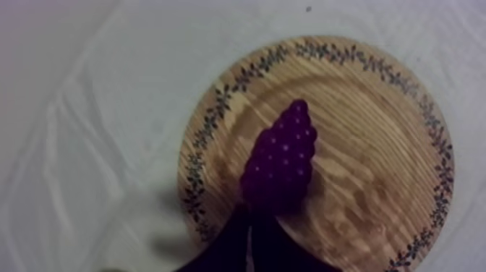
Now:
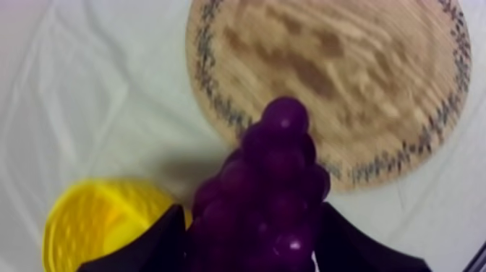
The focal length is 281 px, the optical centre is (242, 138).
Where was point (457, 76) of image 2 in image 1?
[434, 212]
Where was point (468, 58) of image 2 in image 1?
[449, 192]
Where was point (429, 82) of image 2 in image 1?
[403, 220]
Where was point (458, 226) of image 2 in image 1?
out of view
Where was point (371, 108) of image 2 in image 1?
[343, 245]
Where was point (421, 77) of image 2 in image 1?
[397, 215]
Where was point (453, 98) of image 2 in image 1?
[426, 232]
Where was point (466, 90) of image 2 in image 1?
[441, 223]
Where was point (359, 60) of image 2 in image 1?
[338, 199]
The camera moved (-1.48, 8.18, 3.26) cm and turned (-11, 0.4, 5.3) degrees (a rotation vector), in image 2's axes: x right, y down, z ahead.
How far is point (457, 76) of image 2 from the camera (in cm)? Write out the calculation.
Same point in image 1: (434, 212)
Lens distortion: too large to triangulate
Depth by eye ~ 23.9 cm
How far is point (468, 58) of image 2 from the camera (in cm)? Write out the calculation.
Same point in image 1: (449, 192)
Lens distortion: too large to triangulate
Depth by eye ~ 23.3 cm
